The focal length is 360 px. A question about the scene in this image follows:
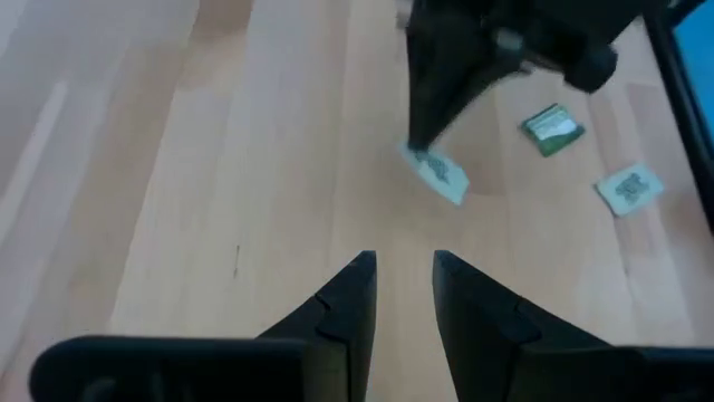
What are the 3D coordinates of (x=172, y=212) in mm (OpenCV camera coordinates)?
(-136, 6, 260)

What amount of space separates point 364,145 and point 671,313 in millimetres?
275

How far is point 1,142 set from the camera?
26.3 cm

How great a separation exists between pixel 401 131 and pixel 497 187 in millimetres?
93

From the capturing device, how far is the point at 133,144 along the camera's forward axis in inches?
10.84

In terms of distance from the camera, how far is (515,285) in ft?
0.890

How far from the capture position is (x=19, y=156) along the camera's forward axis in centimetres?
26.1

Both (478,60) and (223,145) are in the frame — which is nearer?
(478,60)

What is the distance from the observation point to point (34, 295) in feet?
0.747

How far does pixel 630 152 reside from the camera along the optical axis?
33.2 centimetres

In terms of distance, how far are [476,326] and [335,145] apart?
0.792ft

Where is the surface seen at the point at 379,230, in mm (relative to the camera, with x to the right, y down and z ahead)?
(15, 19, 274)

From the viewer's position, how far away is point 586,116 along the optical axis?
34.2 centimetres

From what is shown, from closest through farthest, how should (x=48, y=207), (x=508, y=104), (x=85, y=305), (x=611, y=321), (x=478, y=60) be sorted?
(x=478, y=60) → (x=85, y=305) → (x=48, y=207) → (x=611, y=321) → (x=508, y=104)

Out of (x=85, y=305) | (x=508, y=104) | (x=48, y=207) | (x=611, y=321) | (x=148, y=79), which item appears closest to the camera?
(x=85, y=305)

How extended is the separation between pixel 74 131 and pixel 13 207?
0.219 feet

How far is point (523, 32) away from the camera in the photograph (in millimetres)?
202

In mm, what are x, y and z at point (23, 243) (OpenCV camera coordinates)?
(-224, 26, 238)

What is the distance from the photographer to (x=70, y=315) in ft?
0.741

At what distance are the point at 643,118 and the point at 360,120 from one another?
280mm

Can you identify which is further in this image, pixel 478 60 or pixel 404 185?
pixel 404 185

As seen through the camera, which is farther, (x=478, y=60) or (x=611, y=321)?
(x=611, y=321)

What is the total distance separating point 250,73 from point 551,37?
23.4 cm
